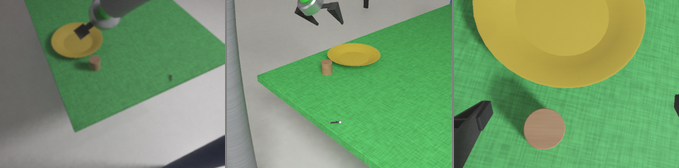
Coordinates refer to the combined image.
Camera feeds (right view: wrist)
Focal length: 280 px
Does point (572, 106) or the cylinder at (544, 129) sit farther from the camera?
point (572, 106)
need distance point (673, 53) to point (515, 110)
236 millimeters
How far from the camera would you say point (515, 110) is?
355 millimeters
Give me the range from the camera to the plate at (558, 9).
387 millimeters
What depth would a depth sensor at the camera report for point (544, 32)?
377 millimeters
